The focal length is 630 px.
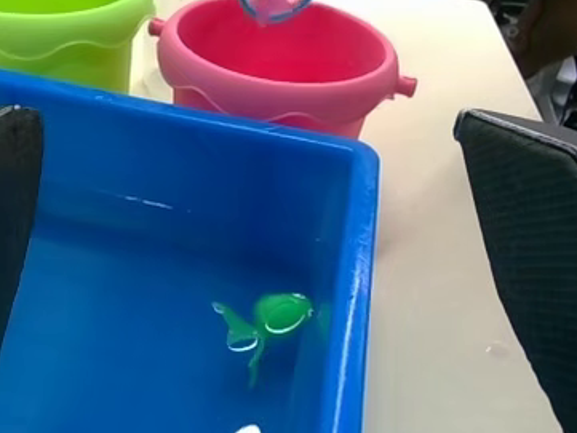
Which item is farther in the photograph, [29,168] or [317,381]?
[317,381]

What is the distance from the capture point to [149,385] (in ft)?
0.714

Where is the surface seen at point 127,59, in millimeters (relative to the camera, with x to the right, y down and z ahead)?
(-84, -82, 317)

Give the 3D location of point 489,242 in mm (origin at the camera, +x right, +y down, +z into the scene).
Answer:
(29, 4, 97)

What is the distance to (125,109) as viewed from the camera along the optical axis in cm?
25.0

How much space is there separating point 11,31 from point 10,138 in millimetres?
228

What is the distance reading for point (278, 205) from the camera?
26.3cm

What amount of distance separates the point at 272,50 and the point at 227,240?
0.400 feet

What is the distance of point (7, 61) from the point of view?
0.913ft

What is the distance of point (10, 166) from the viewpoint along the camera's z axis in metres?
0.078

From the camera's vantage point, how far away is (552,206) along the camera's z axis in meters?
0.079

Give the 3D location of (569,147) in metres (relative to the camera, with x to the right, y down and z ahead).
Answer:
(0.033, -0.008, 0.077)

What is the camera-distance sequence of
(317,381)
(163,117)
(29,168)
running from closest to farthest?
(29,168), (317,381), (163,117)

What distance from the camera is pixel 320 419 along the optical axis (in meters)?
0.162

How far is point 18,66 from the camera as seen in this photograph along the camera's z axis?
0.280 m

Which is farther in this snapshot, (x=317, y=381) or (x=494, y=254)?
(x=317, y=381)

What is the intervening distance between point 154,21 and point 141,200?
9.6 centimetres

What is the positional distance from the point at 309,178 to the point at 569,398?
0.182 metres

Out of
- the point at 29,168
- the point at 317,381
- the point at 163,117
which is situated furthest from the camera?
the point at 163,117

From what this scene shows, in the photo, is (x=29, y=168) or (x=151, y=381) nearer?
(x=29, y=168)

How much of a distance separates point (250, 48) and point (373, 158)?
12.9 centimetres

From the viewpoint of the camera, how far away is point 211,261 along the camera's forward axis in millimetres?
278

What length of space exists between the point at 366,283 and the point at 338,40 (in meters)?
0.167
